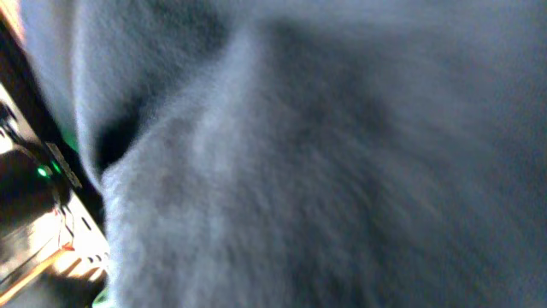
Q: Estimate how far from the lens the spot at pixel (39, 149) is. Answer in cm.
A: ~23.7 cm
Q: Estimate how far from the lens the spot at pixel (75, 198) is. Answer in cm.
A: ~24.3 cm
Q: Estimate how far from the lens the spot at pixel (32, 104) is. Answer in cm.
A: ~23.4 cm
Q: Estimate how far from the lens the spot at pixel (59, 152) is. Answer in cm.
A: ~23.9 cm
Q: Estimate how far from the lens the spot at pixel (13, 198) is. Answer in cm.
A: ~22.5 cm
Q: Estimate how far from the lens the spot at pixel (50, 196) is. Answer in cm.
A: ~24.3 cm
